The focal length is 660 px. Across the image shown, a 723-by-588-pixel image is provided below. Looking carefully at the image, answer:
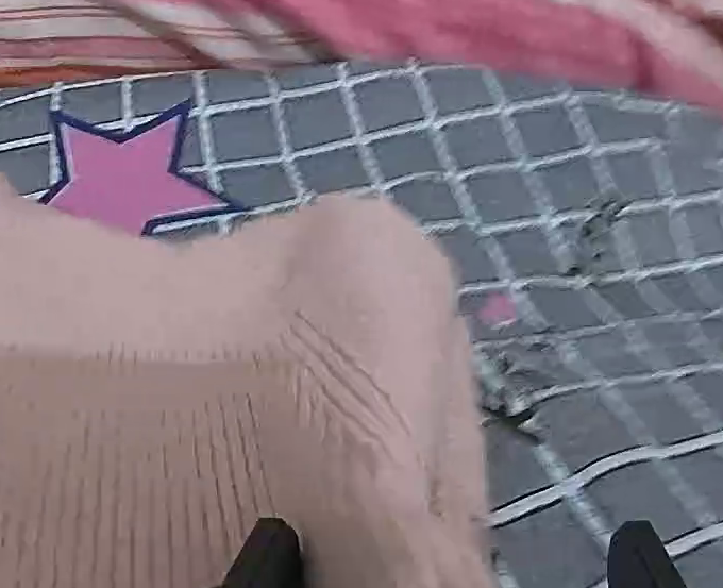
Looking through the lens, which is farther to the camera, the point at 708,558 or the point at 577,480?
the point at 577,480

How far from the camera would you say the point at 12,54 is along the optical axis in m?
0.350

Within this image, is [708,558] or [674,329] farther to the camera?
[674,329]

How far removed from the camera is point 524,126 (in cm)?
36.4

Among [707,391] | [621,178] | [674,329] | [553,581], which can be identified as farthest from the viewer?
[621,178]

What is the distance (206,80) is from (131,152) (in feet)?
0.210

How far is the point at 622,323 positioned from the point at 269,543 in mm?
236

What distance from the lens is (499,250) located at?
0.319 meters

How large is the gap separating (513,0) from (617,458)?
0.306 meters

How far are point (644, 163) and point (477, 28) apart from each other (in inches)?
5.35

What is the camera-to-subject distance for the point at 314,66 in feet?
1.223

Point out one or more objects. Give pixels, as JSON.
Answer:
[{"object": "pink garment", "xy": [124, 476]}]

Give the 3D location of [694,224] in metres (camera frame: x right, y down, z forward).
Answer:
(0.195, -0.045, 0.352)

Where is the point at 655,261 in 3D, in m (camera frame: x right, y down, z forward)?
(0.164, -0.021, 0.342)

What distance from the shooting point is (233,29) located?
370 millimetres

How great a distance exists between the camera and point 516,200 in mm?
343

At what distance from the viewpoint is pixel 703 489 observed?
0.676 ft

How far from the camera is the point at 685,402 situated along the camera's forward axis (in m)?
0.248
